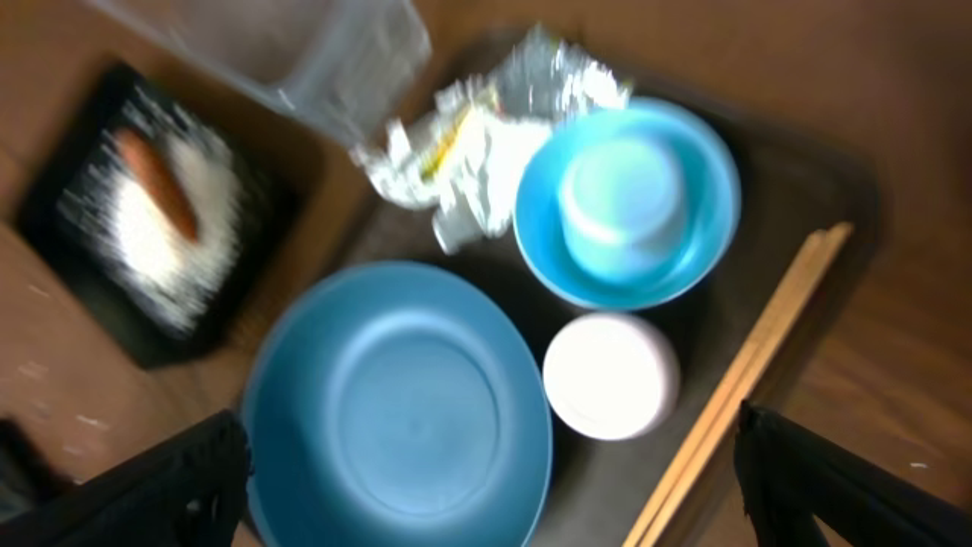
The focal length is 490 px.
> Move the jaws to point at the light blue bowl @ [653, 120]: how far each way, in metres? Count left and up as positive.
-0.095, 0.034
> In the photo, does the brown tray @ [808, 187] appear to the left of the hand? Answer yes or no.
no
